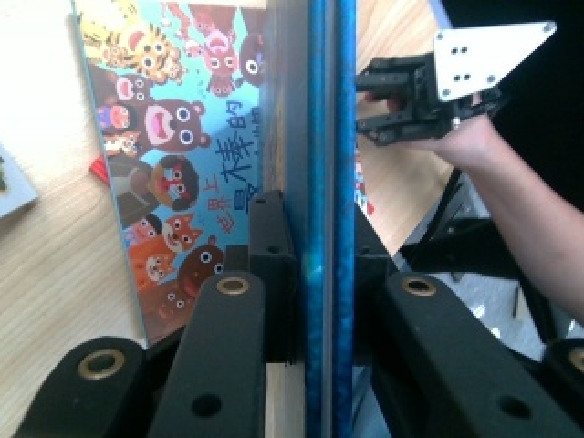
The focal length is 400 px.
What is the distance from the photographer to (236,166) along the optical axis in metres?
0.34

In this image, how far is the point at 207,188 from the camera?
0.33 meters

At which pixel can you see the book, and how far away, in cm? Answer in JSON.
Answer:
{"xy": [322, 137], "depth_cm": 7.3}

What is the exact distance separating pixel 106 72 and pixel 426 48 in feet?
1.38

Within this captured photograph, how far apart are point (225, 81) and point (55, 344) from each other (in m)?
0.25

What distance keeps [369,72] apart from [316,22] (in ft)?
1.07

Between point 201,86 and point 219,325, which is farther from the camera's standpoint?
point 201,86

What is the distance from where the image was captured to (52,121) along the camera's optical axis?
27.5 cm

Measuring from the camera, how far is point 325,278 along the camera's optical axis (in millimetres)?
74

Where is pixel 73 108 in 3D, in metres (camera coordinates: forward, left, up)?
(0.284, 0.164, 0.083)

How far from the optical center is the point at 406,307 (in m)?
0.07

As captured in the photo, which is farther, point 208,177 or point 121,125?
point 208,177

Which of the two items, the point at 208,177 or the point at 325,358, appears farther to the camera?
the point at 208,177

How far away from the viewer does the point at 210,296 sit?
0.07 meters

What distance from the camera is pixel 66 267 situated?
0.28m

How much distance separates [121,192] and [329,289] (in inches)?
9.88

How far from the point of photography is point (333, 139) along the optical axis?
2.87 inches

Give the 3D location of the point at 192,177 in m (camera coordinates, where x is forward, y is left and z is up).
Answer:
(0.318, 0.081, 0.033)
